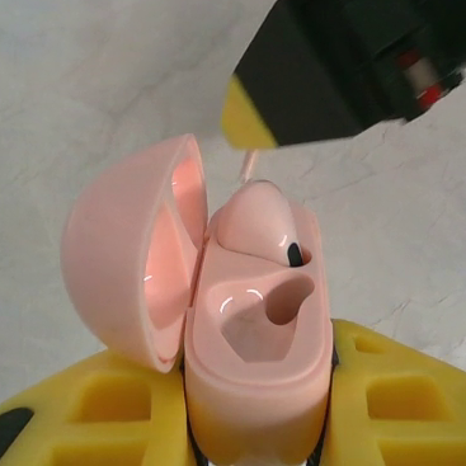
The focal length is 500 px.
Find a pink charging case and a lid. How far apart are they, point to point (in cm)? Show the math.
Pink charging case: pixel (165, 281), depth ≈ 6.8 cm
Lid: pixel (137, 224), depth ≈ 6.2 cm
Difference across the image ≈ 0.9 cm
Depth difference = 6.8 - 6.2 = 0.6 cm
Straight-line distance = √(difference across the image² + depth difference²) = √(0.9² + 0.6²) = 1.1 cm
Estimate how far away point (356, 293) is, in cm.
28.7
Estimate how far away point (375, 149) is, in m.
0.355
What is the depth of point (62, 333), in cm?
22.5
